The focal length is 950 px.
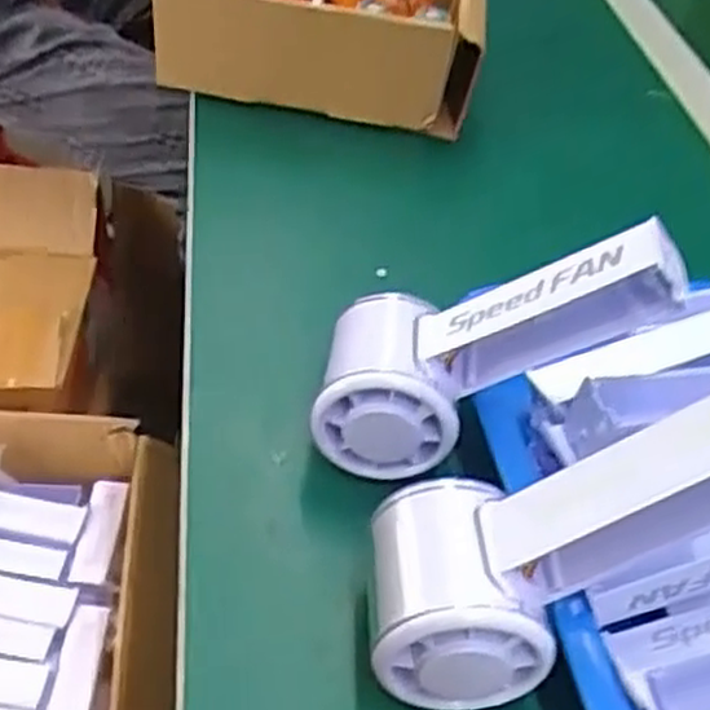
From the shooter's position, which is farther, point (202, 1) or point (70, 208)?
point (70, 208)

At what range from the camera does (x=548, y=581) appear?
320mm

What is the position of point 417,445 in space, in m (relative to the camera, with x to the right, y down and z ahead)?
(0.025, 0.036, 0.388)

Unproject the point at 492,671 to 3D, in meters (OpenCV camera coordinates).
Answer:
(0.044, 0.102, 0.318)

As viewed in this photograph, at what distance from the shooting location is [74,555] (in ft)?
2.582

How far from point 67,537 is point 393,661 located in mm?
543

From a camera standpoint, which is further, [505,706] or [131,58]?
[131,58]

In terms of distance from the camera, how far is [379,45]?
1.916 feet

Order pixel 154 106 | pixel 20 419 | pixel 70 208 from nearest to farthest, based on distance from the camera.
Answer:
pixel 20 419, pixel 154 106, pixel 70 208

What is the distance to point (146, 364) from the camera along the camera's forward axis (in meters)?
1.366

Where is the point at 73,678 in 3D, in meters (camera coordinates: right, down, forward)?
(-0.207, 0.237, 0.703)

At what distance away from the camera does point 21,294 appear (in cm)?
103.1

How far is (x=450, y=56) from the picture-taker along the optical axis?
0.584 m

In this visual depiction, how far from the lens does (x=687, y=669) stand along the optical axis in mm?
344

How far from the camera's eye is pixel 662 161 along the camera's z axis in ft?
1.923

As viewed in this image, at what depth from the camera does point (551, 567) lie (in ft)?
1.037

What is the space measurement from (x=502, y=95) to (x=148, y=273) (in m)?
0.785

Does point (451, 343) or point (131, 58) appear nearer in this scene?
point (451, 343)

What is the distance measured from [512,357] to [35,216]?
2.933ft

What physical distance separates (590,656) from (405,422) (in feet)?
0.349

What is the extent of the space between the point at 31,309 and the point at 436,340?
729mm

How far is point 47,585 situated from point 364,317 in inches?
18.74

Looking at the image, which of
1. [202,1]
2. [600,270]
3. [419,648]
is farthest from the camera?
[202,1]
